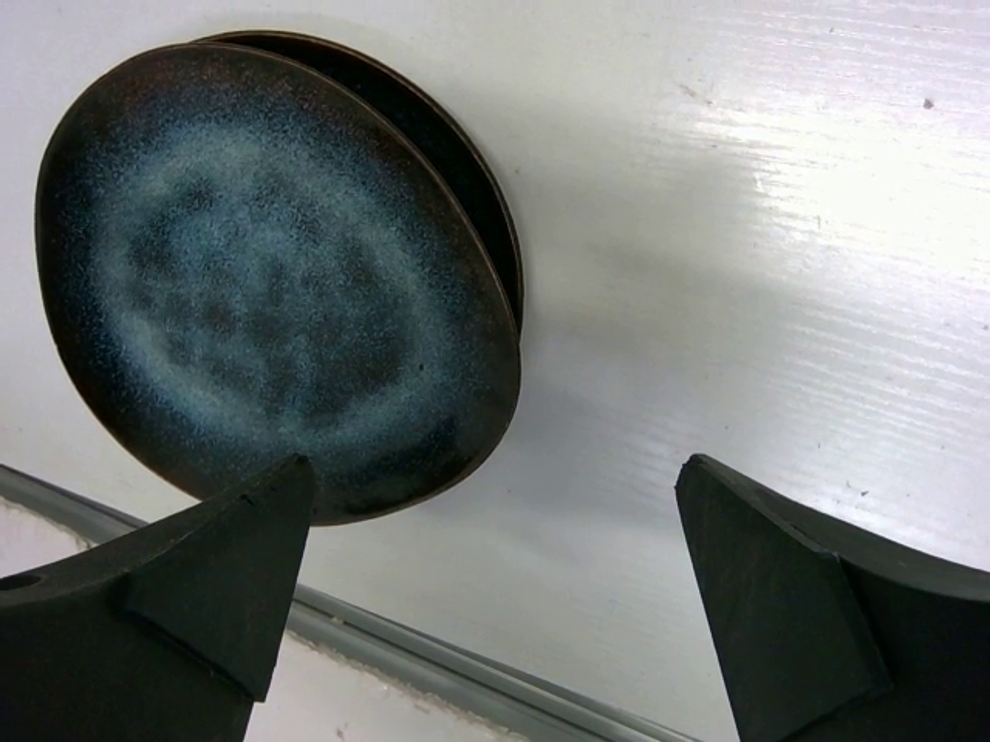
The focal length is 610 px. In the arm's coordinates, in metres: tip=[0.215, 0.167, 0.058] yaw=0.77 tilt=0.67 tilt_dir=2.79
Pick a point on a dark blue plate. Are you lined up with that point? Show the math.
Dark blue plate: pixel (269, 285)
Spot straight below the gripper: (564, 387)
Gap right in the picture ≈ -0.104 m
Gap up in the picture ≈ 0.037 m
Picture right, in the arm's axes = (cos(yaw), sin(yaw)) = (cos(0.77), sin(0.77)) = (0.718, 0.696)
Picture up, in the arm's axes = (-sin(yaw), cos(yaw)) = (-0.696, 0.718)
Move = gap right × picture right + gap up × picture up = -0.104 × (0.718, 0.696) + 0.037 × (-0.696, 0.718) = (-0.100, -0.046) m
Target = tip + move = (0.215, 0.167) + (-0.100, -0.046) = (0.115, 0.121) m
Length of the move = √((-0.100)² + (-0.046)²) = 0.110 m
Lined up (within 0.02 m)? 0.110 ≥ 0.02, so no
